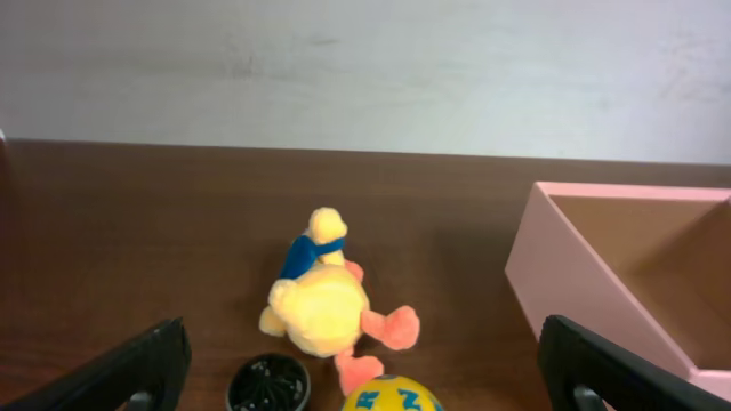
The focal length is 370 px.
black round cap (x, y)	(268, 384)
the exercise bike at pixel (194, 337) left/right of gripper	Not in frame.
the yellow plush duck at pixel (322, 308) horizontal side vs hand	Left.
